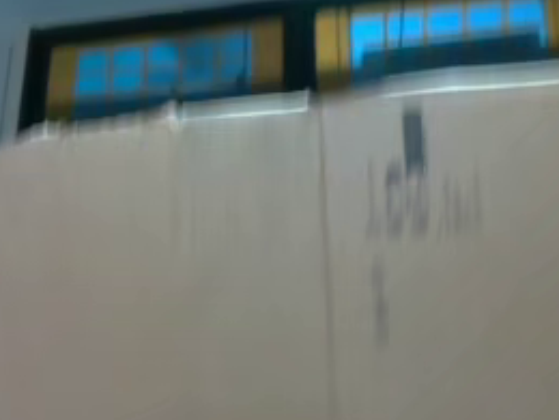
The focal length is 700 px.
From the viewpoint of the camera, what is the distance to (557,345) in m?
0.607

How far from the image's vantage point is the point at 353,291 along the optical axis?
0.665m

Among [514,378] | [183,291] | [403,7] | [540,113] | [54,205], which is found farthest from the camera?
[403,7]

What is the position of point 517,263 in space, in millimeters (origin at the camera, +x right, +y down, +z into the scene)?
(224, 51, 632)

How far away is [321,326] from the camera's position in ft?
2.184

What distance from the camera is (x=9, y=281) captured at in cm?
76.0

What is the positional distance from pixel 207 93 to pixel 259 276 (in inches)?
56.87

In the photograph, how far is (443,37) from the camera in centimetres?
193.9

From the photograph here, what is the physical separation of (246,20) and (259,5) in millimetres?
60

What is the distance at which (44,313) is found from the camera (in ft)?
2.435

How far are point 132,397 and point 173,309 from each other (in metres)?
0.092

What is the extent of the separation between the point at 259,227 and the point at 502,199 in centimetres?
24.0

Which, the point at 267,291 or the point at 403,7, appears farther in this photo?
the point at 403,7

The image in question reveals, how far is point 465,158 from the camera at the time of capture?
2.182 ft

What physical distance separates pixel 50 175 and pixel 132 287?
155mm

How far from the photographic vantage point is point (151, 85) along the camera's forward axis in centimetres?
211.9

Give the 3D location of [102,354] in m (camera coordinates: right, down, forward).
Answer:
(-0.171, 0.142, 0.716)

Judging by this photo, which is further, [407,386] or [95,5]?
[95,5]

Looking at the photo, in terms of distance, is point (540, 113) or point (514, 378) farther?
point (540, 113)

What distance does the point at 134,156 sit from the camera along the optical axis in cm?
75.4

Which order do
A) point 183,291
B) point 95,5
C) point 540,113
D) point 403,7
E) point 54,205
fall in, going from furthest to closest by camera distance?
point 95,5 → point 403,7 → point 54,205 → point 183,291 → point 540,113

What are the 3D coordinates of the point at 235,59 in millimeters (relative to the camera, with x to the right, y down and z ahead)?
(-119, -436, 2073)

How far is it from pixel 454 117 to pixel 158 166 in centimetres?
30.7
